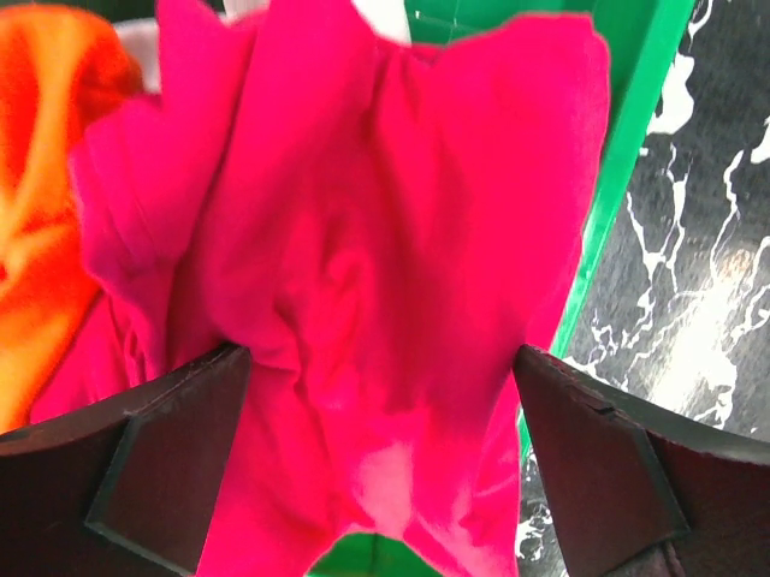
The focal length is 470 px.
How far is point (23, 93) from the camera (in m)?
0.097
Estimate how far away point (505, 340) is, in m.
0.141
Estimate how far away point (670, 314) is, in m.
0.235
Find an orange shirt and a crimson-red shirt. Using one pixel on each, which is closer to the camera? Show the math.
Orange shirt: pixel (48, 179), depth ≈ 10.1 cm
Crimson-red shirt: pixel (361, 239), depth ≈ 14.7 cm
Comparison: 10.1 < 14.7
Closer to the camera: orange shirt
